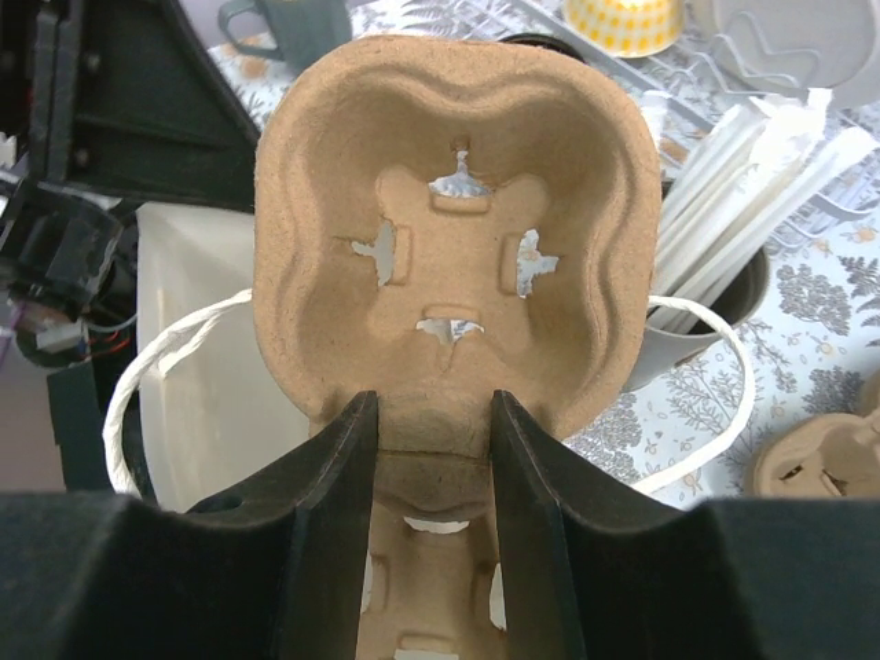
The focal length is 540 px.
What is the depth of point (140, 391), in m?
0.19
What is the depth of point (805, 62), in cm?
44.3
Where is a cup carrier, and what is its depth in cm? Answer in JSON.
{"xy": [447, 234], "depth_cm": 18.0}
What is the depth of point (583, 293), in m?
0.14
